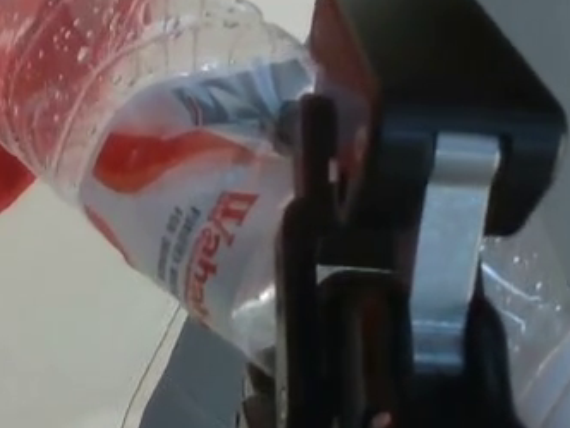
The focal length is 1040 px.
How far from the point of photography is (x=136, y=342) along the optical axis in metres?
0.632

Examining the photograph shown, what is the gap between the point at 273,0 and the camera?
561mm

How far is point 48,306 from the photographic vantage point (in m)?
0.543

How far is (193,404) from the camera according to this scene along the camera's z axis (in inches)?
50.10

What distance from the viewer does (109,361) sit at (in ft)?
2.030

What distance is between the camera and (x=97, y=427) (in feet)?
2.127

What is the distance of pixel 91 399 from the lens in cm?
62.7

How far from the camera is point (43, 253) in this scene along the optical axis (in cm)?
51.6

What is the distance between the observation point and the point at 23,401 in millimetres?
568
